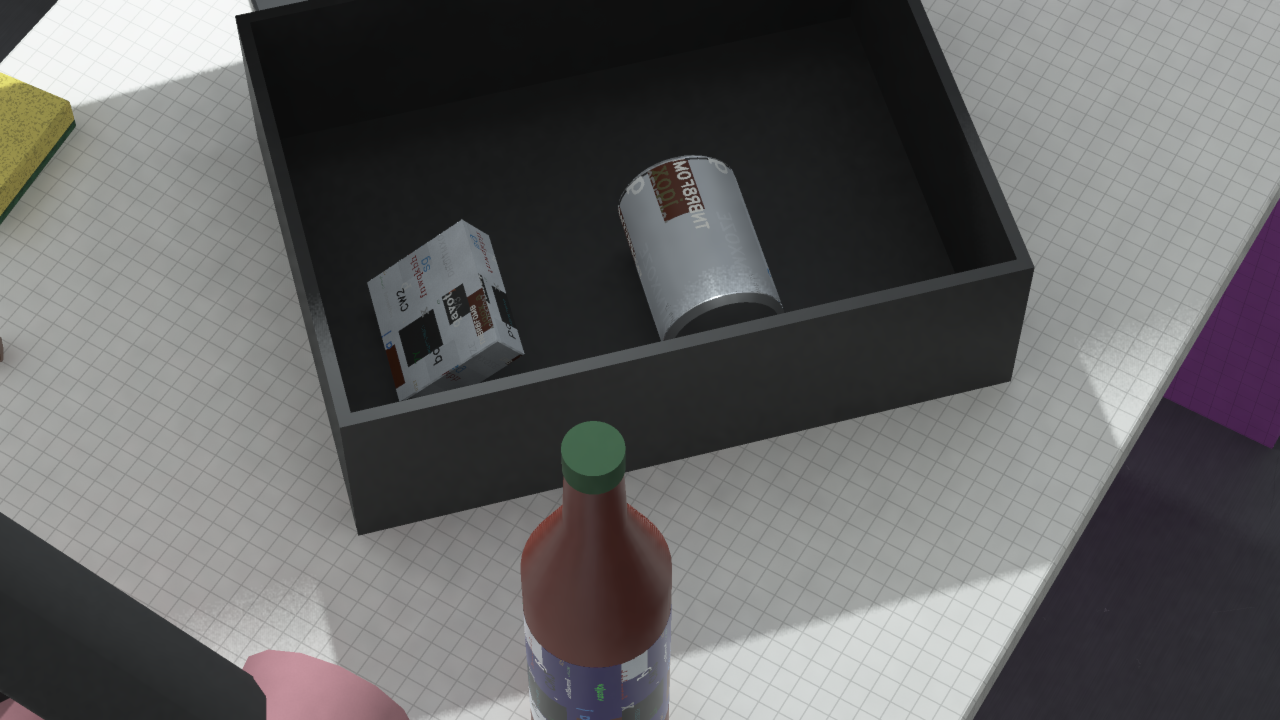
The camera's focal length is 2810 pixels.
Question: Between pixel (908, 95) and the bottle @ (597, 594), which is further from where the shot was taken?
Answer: Checking the bottle @ (597, 594) against pixel (908, 95), the farther from the camera turns out to be pixel (908, 95).

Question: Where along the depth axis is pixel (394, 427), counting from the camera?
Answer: The camera is separated from pixel (394, 427) by 1.54 metres.

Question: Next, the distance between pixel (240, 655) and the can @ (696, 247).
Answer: distance from pixel (240, 655) to the can @ (696, 247) is roughly 0.35 metres

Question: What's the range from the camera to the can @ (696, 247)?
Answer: Looking through the camera, the can @ (696, 247) is about 1.64 metres away.

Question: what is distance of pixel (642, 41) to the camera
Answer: The image puts pixel (642, 41) at a depth of 1.80 metres.

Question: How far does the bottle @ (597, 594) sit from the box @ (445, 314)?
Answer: In the real scene, the box @ (445, 314) and the bottle @ (597, 594) are separated by 0.33 metres, point to point.

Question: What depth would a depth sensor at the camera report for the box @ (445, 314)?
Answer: The estimated depth of the box @ (445, 314) from the camera is 1.65 metres.

